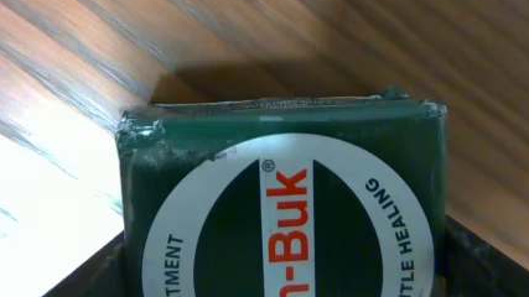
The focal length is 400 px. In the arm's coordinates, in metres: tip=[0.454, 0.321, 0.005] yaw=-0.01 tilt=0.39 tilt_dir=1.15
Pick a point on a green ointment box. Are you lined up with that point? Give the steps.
Green ointment box: pixel (284, 203)
Spot straight below the gripper: (271, 251)
Error right in the image ≈ -0.002 m
Error up in the image ≈ 0.018 m
Image right, in the arm's axes = (cos(yaw), sin(yaw)) = (cos(-0.01), sin(-0.01)) = (1.000, -0.010)
Image up, in the arm's axes = (-sin(yaw), cos(yaw)) = (0.010, 1.000)
Move = error right × image right + error up × image up = -0.002 × (1.000, -0.010) + 0.018 × (0.010, 1.000) = (-0.002, 0.018) m
Goal = tip + move = (0.454, 0.321) + (-0.002, 0.018) = (0.452, 0.339) m
Length of the move = √((-0.002)² + 0.018²) = 0.018 m
Lined up (within 0.02 m)? 0.018 < 0.02, so yes
